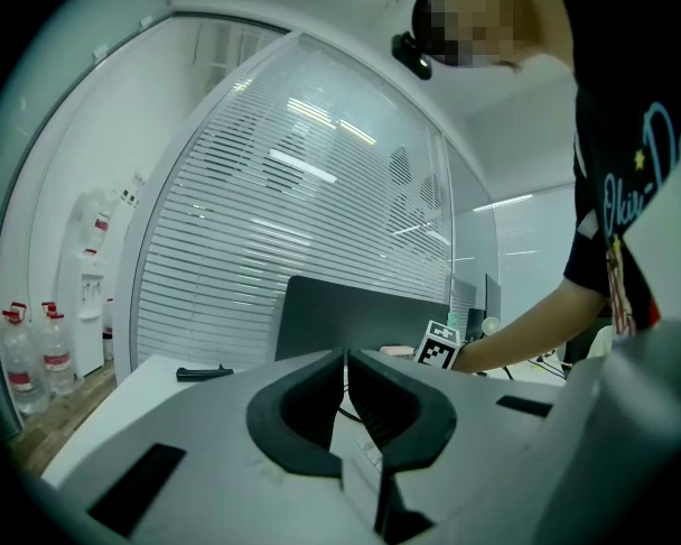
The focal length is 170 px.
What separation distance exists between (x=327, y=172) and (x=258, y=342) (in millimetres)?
575

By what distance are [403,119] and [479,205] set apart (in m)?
1.134

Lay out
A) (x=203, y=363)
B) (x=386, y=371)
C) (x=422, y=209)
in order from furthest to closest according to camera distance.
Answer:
(x=422, y=209) → (x=203, y=363) → (x=386, y=371)

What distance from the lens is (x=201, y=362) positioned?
0.317 metres

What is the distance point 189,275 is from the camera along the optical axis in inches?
12.77

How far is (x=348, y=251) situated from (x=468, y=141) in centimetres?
221.5

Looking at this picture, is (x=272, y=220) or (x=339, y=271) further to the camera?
(x=339, y=271)

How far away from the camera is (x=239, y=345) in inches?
14.68

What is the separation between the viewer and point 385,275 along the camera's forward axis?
2.109ft

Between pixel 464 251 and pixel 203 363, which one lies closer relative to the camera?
pixel 203 363

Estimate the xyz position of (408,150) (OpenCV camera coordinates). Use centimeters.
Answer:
(38.1, -68.5, 79.1)

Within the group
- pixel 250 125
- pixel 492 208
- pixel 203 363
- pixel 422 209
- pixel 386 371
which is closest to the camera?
pixel 386 371

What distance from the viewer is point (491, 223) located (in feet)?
4.877

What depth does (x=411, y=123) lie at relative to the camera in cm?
85.8

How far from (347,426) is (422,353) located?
7.22 inches

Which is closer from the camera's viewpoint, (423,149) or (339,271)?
(339,271)

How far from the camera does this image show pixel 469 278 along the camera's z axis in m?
1.044

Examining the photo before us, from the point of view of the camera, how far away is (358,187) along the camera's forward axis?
1.969 ft

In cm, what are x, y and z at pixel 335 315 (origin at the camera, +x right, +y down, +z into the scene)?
(-1.4, 11.8, 45.1)

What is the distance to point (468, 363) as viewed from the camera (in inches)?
8.90

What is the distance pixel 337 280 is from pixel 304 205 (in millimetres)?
256

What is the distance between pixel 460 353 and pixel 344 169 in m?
0.650

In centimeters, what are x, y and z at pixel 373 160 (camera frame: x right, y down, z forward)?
(14.4, -48.5, 64.9)
